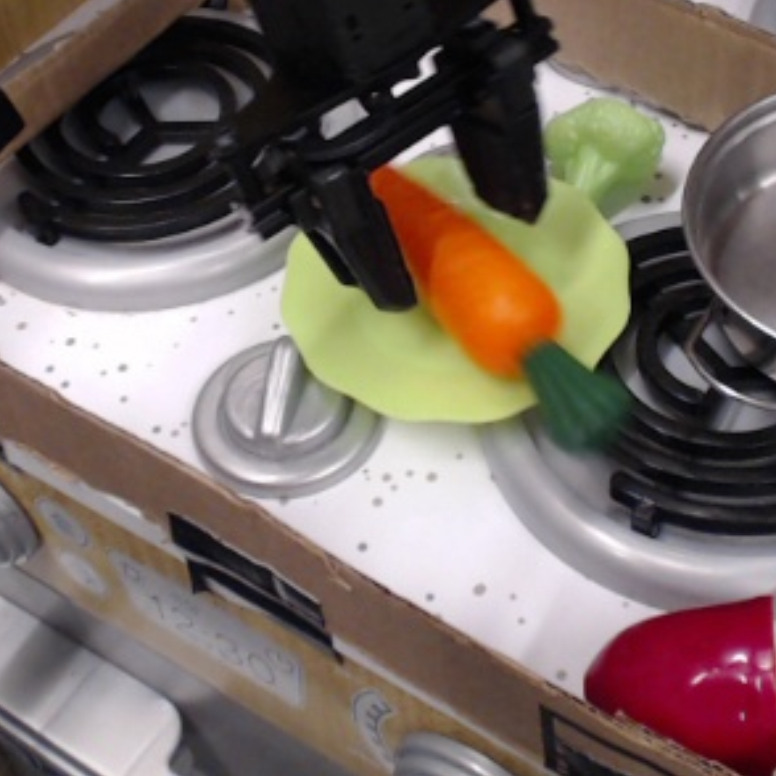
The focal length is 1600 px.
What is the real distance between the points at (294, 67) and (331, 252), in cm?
5.2
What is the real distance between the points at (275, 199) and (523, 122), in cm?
7.0
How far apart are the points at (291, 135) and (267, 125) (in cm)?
1.6
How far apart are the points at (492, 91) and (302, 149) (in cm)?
5.3
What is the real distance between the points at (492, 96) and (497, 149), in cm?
2.0
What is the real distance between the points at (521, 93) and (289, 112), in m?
0.064
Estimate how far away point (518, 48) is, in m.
0.416
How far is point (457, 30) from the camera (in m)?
0.407
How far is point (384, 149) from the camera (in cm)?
41.3
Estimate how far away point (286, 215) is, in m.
0.403
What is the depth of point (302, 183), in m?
0.400
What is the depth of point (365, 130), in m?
0.411
